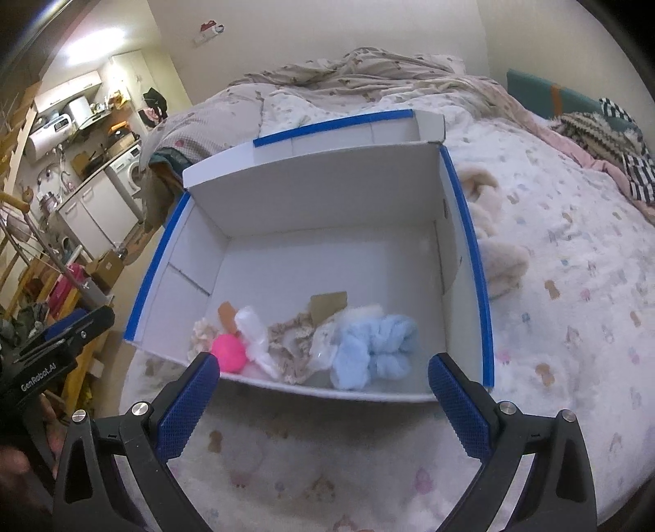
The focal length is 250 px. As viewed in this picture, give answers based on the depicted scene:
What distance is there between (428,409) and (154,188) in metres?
0.82

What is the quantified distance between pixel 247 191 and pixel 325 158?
0.12 metres

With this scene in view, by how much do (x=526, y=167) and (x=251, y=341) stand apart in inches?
26.75

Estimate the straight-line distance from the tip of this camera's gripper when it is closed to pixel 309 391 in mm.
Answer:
33

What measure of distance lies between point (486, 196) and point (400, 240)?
0.18 metres

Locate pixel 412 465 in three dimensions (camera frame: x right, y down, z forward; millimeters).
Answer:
(78, 165, 175)

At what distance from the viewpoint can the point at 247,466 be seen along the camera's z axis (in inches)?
8.03

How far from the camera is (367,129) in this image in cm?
41.3

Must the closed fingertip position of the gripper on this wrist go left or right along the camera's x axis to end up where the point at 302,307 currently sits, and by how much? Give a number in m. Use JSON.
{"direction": "left", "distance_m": 0.030}

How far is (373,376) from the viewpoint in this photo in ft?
0.75

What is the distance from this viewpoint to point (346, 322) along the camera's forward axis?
236 millimetres

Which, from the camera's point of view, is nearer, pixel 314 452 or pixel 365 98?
pixel 314 452

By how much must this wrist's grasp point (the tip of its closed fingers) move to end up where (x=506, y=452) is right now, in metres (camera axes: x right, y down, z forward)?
(0.047, 0.009, -0.087)

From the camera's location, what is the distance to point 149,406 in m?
0.06

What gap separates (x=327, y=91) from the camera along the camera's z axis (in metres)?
1.09

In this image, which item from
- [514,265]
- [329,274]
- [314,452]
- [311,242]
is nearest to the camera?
[314,452]

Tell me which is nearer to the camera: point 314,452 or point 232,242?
point 314,452

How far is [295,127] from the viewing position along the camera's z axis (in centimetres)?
77.9

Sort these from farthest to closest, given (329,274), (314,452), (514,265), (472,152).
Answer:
(472,152) > (329,274) > (514,265) > (314,452)

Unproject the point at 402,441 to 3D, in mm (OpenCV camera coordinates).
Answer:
(72, 147, 194)

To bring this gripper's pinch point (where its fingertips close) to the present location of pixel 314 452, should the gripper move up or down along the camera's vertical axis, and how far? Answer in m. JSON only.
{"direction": "down", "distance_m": 0.129}

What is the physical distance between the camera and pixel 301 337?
0.27 meters

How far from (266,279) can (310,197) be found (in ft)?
0.41

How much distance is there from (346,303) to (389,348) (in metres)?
0.07

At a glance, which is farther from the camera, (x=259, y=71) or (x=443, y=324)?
(x=259, y=71)

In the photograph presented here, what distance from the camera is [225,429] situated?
0.779ft

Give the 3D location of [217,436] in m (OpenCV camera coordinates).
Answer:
(-0.126, 0.177, 0.233)
